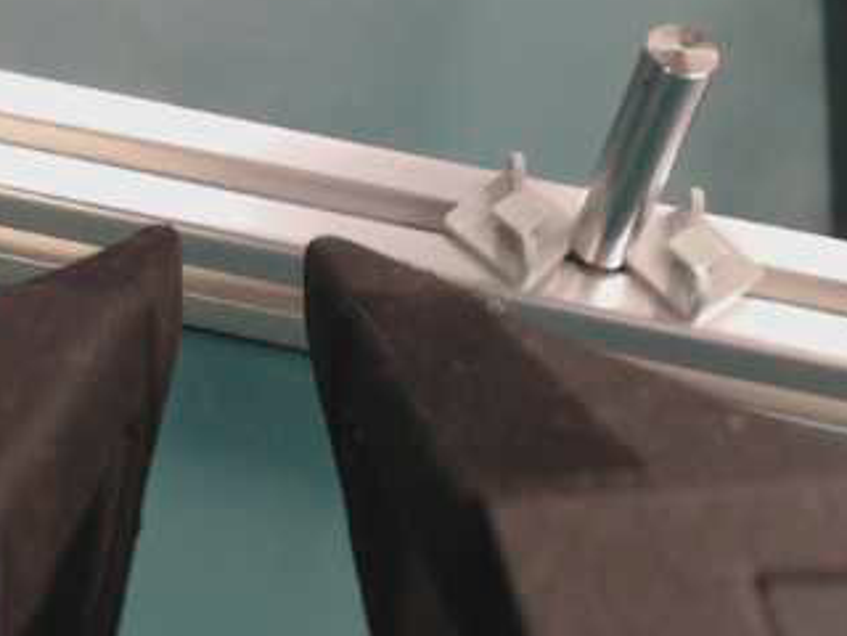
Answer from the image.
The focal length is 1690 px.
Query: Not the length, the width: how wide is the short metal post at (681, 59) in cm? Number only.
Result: 1.1
